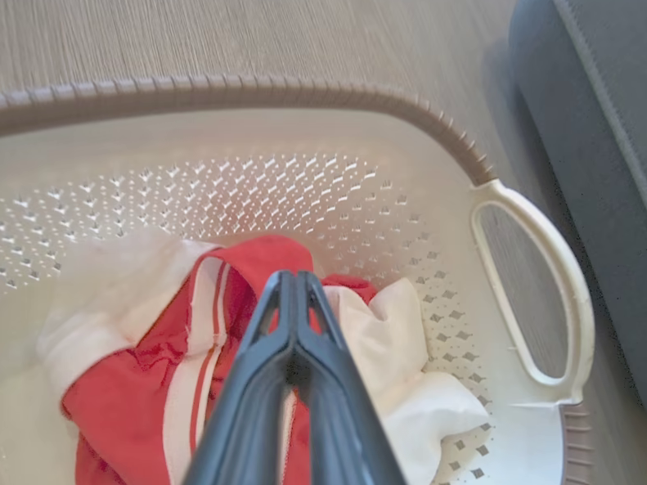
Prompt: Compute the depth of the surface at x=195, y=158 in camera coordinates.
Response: 0.192 m.

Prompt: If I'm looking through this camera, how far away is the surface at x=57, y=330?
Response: 0.219 m.

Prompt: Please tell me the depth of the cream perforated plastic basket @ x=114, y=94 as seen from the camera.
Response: 0.140 m.

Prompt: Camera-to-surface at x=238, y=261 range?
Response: 0.220 m.

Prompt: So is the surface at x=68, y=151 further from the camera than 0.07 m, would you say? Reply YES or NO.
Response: YES.

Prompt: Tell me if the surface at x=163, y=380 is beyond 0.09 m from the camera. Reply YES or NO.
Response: YES.

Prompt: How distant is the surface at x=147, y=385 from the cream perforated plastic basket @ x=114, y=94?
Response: 0.149 m.

